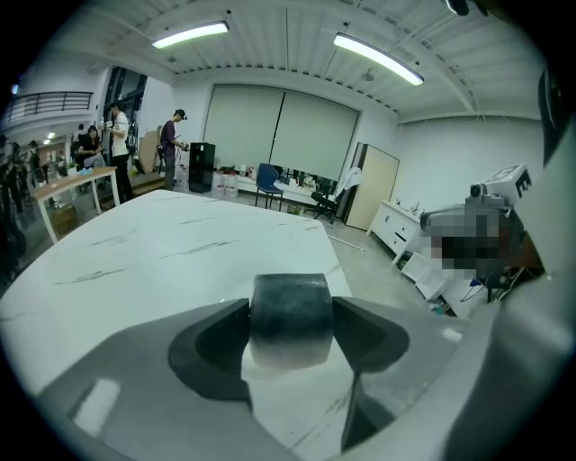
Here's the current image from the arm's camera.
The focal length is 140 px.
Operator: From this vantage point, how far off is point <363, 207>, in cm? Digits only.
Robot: 267.3
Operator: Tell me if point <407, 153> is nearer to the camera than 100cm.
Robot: No
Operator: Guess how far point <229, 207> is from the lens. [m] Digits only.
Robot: 0.431
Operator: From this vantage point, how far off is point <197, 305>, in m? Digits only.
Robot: 0.147
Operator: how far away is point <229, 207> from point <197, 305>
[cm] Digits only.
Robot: 34.5
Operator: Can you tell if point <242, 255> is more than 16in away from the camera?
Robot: No
